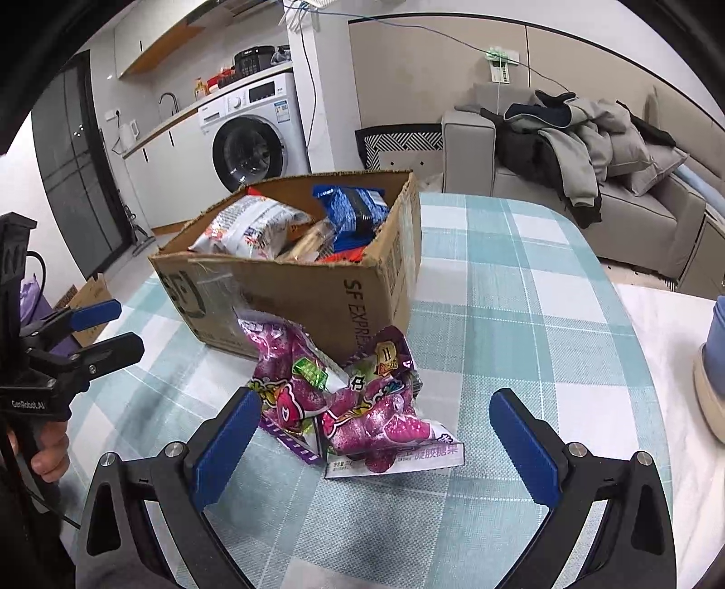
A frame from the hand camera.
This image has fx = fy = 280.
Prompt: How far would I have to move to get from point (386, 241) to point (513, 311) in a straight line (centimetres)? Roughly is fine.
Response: 16 centimetres

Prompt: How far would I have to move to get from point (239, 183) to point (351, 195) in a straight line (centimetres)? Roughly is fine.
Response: 145 centimetres

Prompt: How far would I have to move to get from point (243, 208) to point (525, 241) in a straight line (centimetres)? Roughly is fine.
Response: 32 centimetres

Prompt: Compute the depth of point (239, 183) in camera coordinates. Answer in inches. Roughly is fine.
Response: 51 inches

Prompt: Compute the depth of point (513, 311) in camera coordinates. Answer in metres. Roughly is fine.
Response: 0.23 metres

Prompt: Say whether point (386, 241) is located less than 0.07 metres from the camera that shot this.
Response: no

